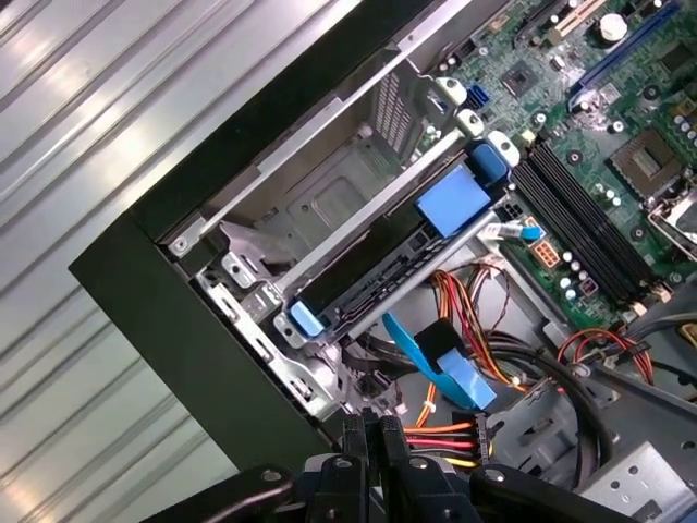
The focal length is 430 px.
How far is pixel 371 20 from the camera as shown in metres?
0.174

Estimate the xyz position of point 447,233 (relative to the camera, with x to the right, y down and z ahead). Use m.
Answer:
(0.044, -0.015, 0.191)

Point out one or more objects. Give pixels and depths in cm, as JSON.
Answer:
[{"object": "seated disk", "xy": [371, 290], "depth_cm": 19.9}]

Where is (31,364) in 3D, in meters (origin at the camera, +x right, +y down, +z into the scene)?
(-0.272, 0.083, 0.364)

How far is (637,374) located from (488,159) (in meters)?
0.212

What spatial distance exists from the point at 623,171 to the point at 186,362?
0.333 m

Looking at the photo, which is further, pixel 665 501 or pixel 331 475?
pixel 665 501

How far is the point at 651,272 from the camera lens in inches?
12.64

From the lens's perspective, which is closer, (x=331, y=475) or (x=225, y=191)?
(x=331, y=475)

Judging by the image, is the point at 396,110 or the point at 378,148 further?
the point at 378,148

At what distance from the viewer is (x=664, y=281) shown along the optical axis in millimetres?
318

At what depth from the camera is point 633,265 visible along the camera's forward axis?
0.323 metres

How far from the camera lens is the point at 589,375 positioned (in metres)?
0.317

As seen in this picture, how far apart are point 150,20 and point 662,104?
1.347ft

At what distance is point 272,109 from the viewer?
176mm

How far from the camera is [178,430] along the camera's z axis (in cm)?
36.2

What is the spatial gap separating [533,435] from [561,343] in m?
0.081

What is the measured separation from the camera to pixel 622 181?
1.077ft
